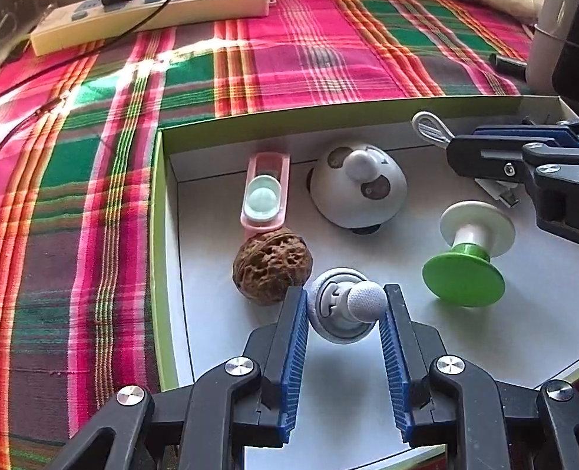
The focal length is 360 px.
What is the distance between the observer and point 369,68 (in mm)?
237

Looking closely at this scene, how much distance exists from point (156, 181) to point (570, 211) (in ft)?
0.458

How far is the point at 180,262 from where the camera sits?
150 mm

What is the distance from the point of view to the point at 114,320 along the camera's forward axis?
0.450 feet

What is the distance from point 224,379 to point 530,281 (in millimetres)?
144

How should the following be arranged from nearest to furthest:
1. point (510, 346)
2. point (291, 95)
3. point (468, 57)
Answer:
point (510, 346), point (291, 95), point (468, 57)

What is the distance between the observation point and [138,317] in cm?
13.8

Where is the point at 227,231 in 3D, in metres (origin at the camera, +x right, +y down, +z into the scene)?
(-0.028, -0.001, 0.160)

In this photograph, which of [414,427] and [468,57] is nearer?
[414,427]

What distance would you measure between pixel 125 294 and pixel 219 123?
0.277 feet

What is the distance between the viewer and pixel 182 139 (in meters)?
0.154

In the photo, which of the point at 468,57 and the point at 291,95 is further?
the point at 468,57

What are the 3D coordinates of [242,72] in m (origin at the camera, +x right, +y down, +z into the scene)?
(-0.035, -0.111, 0.233)

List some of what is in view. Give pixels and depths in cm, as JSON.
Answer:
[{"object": "power strip", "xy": [149, 5], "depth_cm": 26.7}, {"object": "white panda dome", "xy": [359, 188], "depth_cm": 15.1}, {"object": "small grey-white knob", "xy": [348, 308], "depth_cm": 10.4}, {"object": "green-and-white spool", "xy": [466, 253], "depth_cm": 12.4}, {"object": "pink clip", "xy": [263, 199], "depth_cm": 14.1}, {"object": "walnut", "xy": [272, 265], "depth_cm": 12.4}]

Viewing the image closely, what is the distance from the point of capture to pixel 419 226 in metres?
0.161

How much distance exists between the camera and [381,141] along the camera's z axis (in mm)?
180

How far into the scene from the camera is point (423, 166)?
181mm

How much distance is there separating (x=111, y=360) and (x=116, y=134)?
0.444ft
